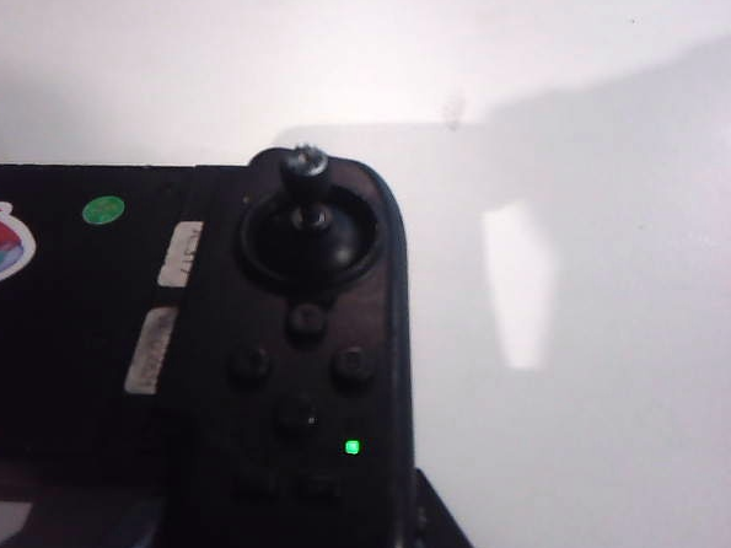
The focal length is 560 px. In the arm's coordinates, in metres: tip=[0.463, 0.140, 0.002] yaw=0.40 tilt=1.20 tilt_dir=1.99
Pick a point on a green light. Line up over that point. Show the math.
Green light: pixel (350, 446)
Spot straight below the gripper: (292, 476)
Gap right in the picture: about 0.010 m
Gap up in the picture: about -0.001 m
Picture right, in the arm's axes = (cos(yaw), sin(yaw)) = (cos(0.40), sin(0.40)) = (0.921, 0.389)
Picture up, in the arm's axes = (-sin(yaw), cos(yaw)) = (-0.389, 0.921)
Move = gap right * picture right + gap up * picture up = 0.010 * (0.921, 0.389) + (-0.001) * (-0.389, 0.921) = (0.010, 0.003) m
Target = tip + move = (0.463, 0.140) + (0.010, 0.003) = (0.473, 0.143) m
Distance to move = sqrt(0.010^2 + 0.003^2) = 0.010 m
Lined up to begin with (within 0.02 m)? 0.010 < 0.02, so yes
